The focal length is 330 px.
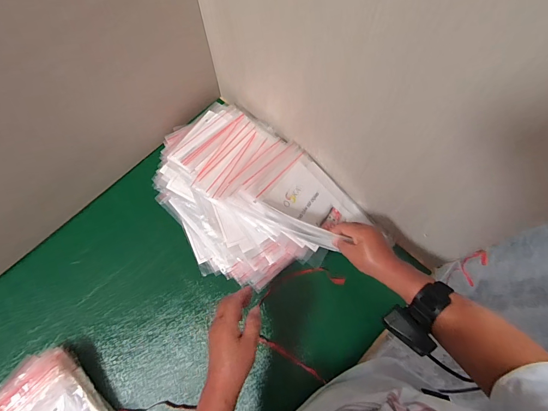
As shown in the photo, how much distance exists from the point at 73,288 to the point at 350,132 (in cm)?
58.9

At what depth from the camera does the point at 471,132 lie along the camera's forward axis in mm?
356

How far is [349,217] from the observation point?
0.64 metres

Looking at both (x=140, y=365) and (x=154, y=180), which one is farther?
(x=154, y=180)

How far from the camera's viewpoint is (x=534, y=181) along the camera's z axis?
340mm

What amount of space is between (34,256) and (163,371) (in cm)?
34.5

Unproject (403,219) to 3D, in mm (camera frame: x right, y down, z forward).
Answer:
(231, 25, 588)

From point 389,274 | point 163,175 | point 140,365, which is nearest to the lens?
point 389,274

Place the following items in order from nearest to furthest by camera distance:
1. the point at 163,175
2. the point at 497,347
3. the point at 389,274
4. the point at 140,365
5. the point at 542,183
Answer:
the point at 542,183
the point at 497,347
the point at 389,274
the point at 140,365
the point at 163,175

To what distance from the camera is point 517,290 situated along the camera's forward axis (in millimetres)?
1349

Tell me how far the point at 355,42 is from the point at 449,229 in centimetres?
32.0

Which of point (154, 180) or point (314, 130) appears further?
point (154, 180)

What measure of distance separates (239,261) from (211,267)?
0.06 metres

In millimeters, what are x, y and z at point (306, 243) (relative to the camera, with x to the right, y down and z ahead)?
(59, 69, 591)

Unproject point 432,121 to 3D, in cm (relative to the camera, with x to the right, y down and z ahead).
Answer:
(18.3, -9.7, 38.1)

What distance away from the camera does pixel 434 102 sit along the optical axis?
36.0cm

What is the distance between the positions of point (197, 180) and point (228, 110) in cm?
18.0

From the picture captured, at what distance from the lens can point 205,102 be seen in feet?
2.52

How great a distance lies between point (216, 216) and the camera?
627 mm

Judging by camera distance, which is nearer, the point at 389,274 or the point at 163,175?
the point at 389,274

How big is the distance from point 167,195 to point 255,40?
34.0 centimetres

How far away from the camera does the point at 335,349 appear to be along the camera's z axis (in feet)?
1.93

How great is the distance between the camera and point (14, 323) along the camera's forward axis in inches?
23.75
